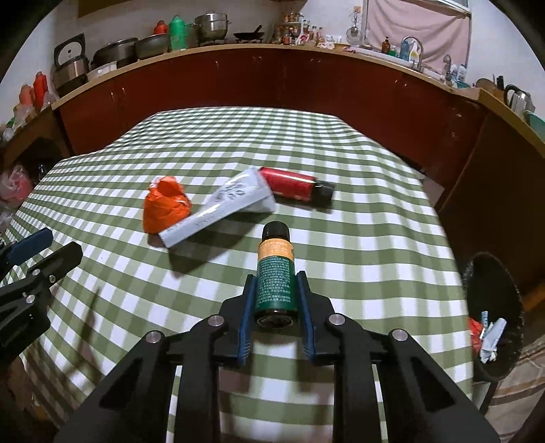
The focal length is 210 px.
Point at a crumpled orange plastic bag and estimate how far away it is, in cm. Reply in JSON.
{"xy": [165, 204], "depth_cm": 14.1}
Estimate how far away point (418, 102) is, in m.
1.024
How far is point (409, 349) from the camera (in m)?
0.054
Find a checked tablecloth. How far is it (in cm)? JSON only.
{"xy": [375, 239], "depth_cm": 16.2}
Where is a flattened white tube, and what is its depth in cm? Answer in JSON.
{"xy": [221, 208], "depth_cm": 14.2}
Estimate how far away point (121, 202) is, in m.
0.193
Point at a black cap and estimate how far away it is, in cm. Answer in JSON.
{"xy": [324, 193], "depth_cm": 17.4}
